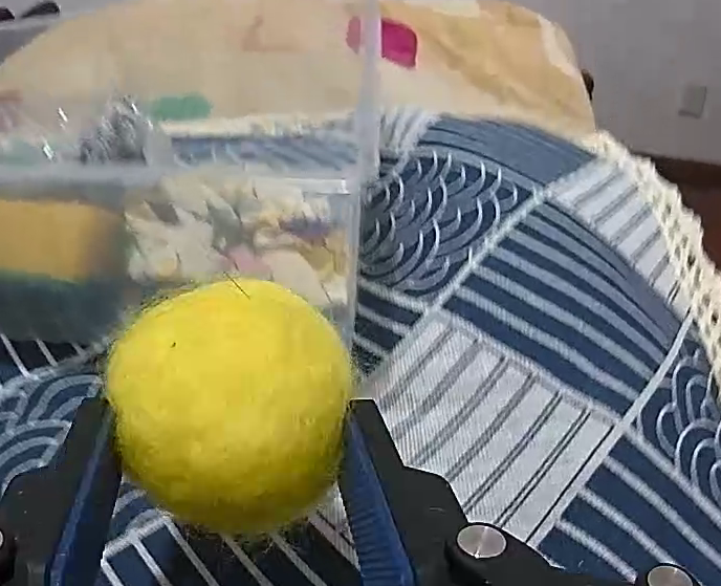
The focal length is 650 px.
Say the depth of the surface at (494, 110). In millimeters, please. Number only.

664

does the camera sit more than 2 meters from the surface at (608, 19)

no

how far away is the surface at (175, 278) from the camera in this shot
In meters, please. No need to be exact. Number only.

0.18

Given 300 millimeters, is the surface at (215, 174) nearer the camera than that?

yes

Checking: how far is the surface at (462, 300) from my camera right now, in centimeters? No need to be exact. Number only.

21

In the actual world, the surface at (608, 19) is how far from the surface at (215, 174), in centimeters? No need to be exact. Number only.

162

